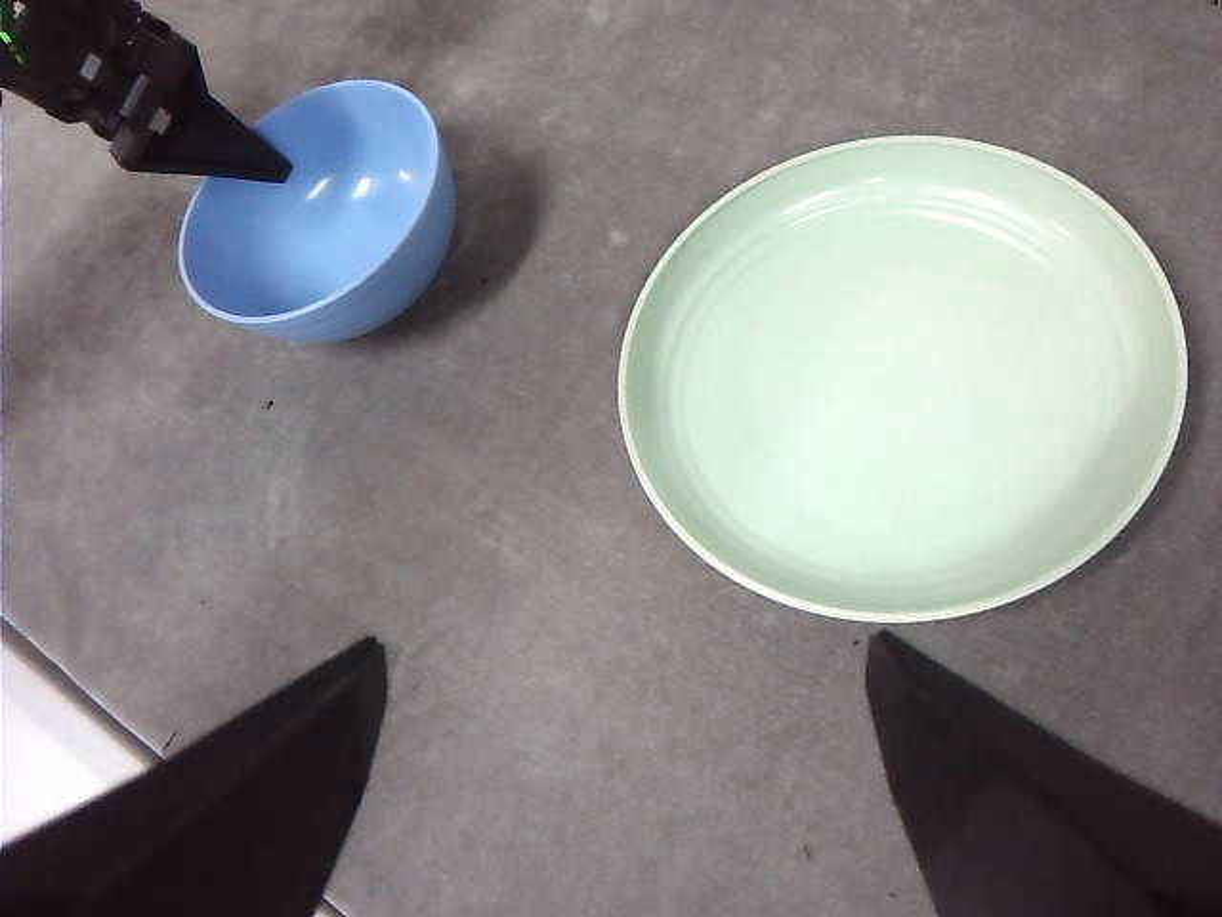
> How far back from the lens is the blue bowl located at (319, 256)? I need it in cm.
43.7 cm.
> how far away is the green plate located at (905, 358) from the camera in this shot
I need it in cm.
34.1 cm.
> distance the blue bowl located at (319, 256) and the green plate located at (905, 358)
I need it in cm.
28.9 cm.
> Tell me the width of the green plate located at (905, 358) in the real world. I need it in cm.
20.0 cm.
